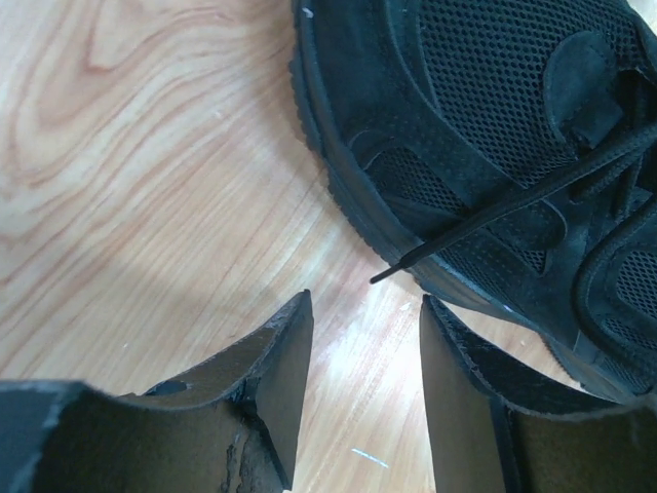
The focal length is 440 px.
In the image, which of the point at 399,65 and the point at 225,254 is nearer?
the point at 399,65

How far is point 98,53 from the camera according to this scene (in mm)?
135

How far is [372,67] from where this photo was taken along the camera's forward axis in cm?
11.0

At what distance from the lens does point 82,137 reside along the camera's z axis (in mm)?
138

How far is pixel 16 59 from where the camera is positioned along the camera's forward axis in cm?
13.0

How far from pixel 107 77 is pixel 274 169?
56mm

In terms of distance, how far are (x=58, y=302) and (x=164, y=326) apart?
32 millimetres

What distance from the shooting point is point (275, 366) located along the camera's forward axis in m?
0.088

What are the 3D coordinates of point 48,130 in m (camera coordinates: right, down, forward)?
(-0.080, -0.033, 0.135)

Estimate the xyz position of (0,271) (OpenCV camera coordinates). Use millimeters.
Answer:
(-96, 7, 138)

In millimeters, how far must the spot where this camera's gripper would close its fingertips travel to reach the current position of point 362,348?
43

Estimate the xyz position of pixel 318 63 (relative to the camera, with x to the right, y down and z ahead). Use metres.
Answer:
(-0.002, -0.049, 0.120)

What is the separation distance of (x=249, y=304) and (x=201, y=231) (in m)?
0.031

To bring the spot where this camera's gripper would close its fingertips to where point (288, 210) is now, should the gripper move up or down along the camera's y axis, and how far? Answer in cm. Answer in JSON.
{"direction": "up", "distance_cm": 3.2}

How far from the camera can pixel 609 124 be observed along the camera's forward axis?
0.371 ft

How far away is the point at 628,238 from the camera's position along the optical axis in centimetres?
12.0

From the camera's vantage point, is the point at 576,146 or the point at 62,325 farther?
the point at 62,325

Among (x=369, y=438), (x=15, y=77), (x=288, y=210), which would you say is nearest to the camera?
(x=15, y=77)

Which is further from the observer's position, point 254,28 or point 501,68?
point 254,28

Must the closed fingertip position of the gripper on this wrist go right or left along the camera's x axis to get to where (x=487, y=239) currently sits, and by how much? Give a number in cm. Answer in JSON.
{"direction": "right", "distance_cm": 3.5}

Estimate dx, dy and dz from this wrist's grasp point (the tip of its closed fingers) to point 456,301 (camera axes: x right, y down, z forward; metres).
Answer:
(0.040, 0.004, 0.030)

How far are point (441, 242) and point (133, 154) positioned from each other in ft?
0.327

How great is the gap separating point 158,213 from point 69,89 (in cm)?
4.2

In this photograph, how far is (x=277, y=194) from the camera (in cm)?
16.1

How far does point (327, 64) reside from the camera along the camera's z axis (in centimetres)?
11.7

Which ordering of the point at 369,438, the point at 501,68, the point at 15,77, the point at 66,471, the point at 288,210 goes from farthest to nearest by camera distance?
the point at 369,438 → the point at 288,210 → the point at 15,77 → the point at 501,68 → the point at 66,471

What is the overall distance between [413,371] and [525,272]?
80 mm
